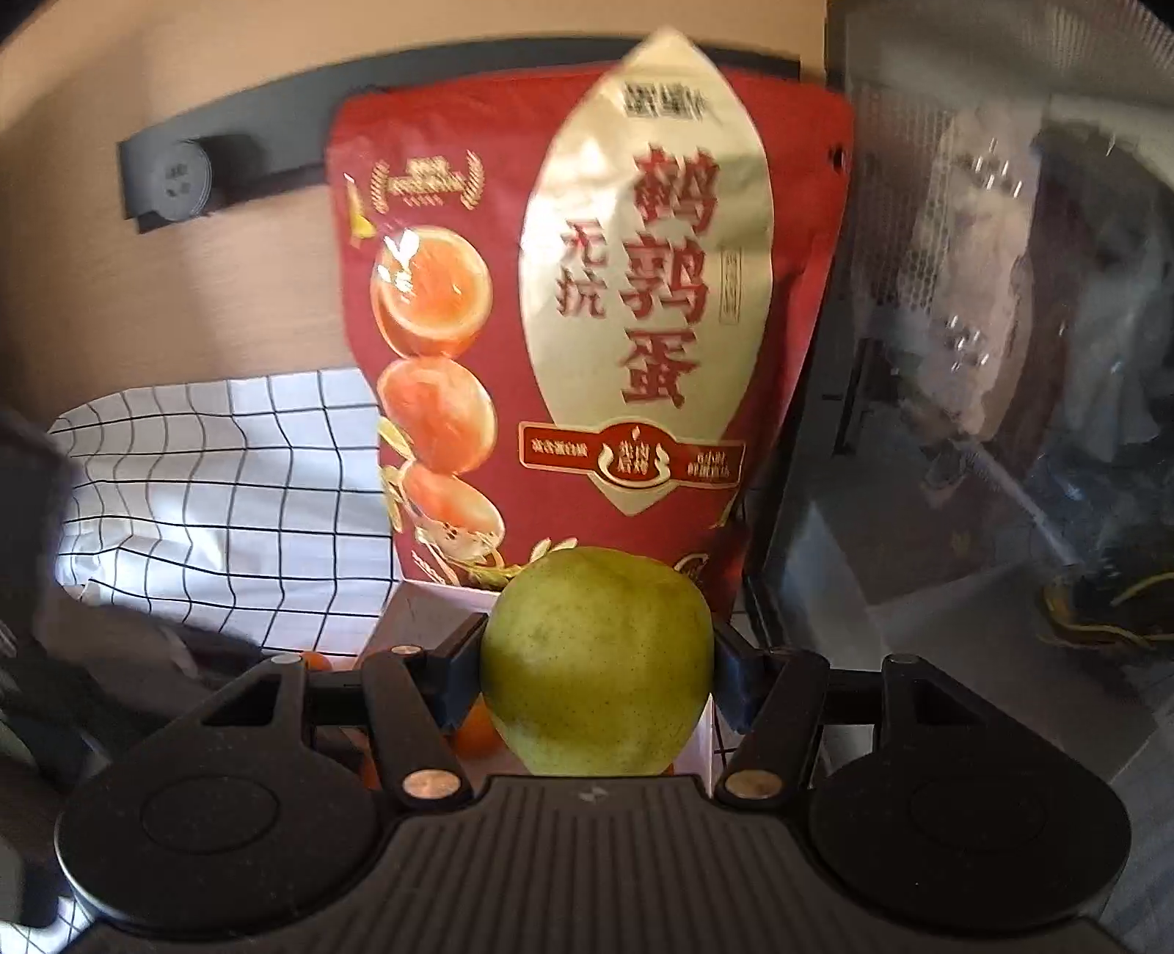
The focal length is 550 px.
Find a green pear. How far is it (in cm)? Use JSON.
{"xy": [596, 661], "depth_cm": 10.1}
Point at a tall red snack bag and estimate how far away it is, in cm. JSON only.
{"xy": [588, 331], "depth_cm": 25.3}
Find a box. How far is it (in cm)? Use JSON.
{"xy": [423, 610], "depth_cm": 33.5}
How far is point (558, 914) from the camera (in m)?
0.04
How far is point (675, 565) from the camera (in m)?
0.32
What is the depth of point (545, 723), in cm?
10.2
